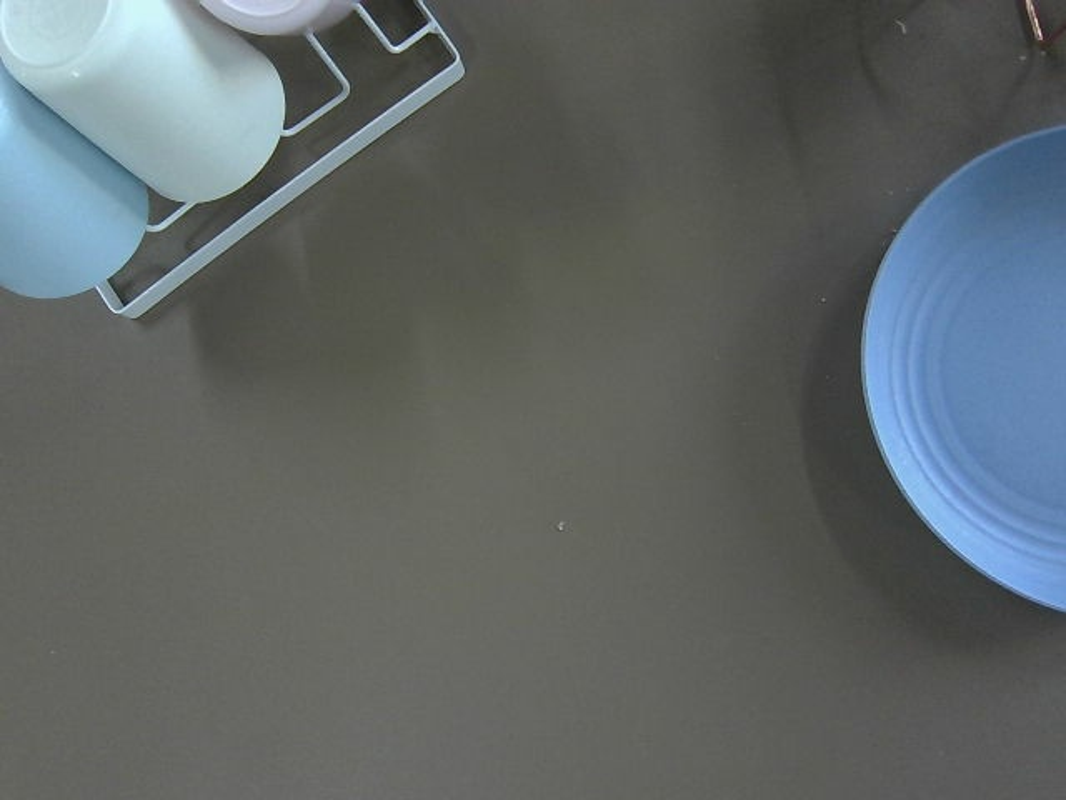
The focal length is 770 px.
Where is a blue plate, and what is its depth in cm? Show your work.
Pixel: (963, 337)
Edge pixels: (964, 169), (964, 557)
Size in pixels = 557 - 169 = 388 px
Real size ≈ 17.7 cm
Distance = focal length · real size / size in pixels = 770 · 17.7 / 388 = 35.1 cm
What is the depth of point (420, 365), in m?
0.402
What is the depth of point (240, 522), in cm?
40.4
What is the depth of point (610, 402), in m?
0.390
